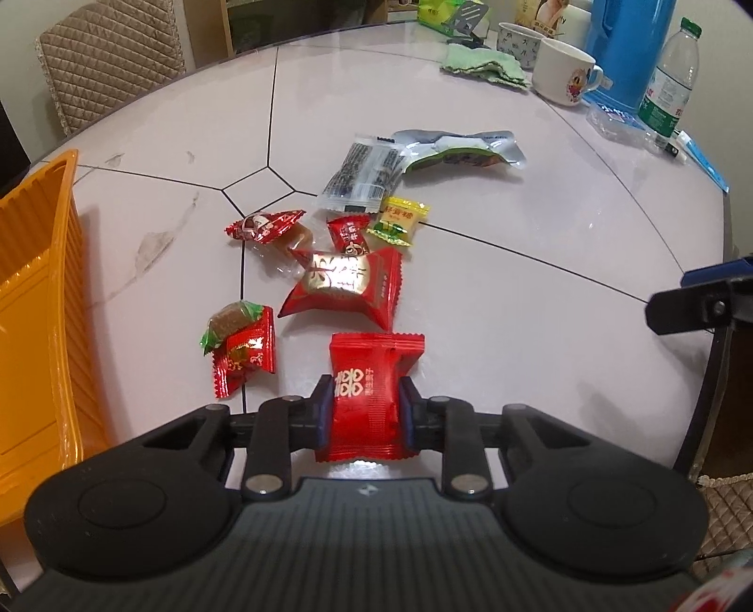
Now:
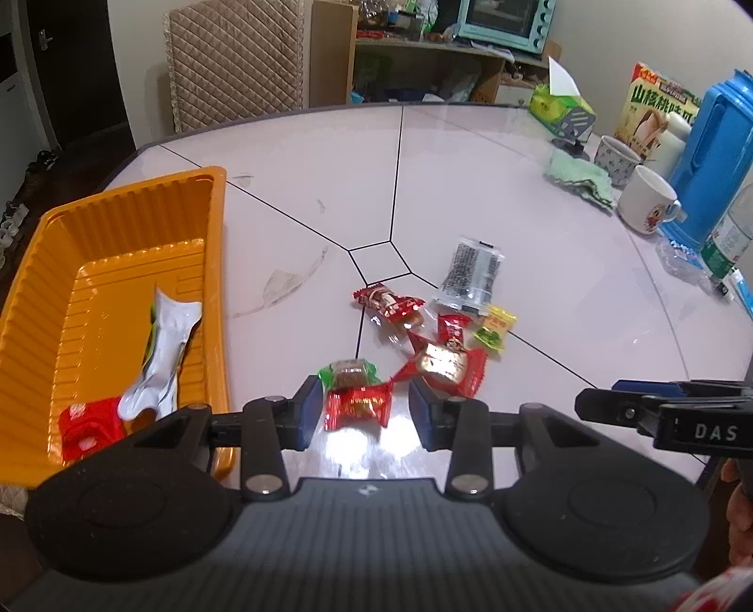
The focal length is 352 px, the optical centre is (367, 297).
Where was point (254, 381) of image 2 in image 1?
[138, 362]
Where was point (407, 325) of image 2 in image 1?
[292, 245]
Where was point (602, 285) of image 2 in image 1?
[532, 157]
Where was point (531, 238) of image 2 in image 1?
[436, 126]
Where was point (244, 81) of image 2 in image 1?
[127, 79]
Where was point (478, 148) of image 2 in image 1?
[362, 60]
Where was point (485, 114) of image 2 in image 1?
[367, 32]
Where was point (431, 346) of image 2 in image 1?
[316, 257]
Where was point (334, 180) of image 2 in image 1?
[204, 128]
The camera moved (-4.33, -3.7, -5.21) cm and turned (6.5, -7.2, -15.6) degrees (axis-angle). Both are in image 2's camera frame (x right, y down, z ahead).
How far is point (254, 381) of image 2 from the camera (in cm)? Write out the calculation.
Match in image 1: (138, 362)
Lens distortion: too large to triangulate
Depth by eye ≈ 24.2 cm
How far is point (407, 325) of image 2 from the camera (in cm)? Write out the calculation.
Match in image 1: (292, 245)
Lens distortion: small
Corrected for the turn = (292, 245) rotated by (-6.5, 7.2, 15.6) degrees = (348, 274)
Disparity in x = 348 - 407 = -59 px
Pixels from centre = 348 - 367 = -19 px
Depth = (focal length * move right - pixels from centre * move ahead) / disparity = (352 * (-4.33) - (-19) * (-5.21)) / (-59) = (-1524.16 - 98.99) / (-59) = -1623.15 / (-59) = 27.5 cm
